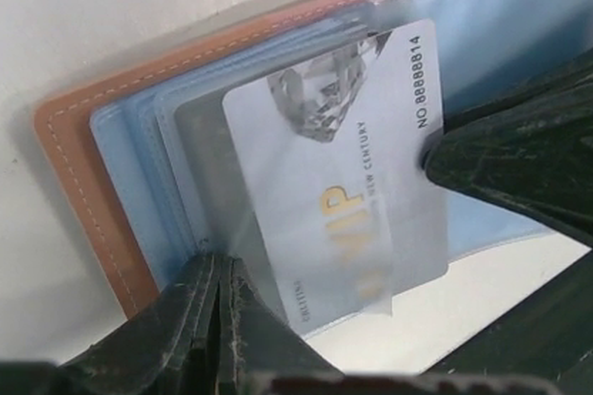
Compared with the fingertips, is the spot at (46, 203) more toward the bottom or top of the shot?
The spot at (46, 203) is nearer the top of the shot than the fingertips.
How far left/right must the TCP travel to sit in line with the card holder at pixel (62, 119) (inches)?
Looks like 1.3 in to the left.
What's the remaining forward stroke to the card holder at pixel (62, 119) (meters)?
Looks like 0.007 m.
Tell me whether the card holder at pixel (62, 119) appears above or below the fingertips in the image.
The card holder at pixel (62, 119) appears above the fingertips in the image.
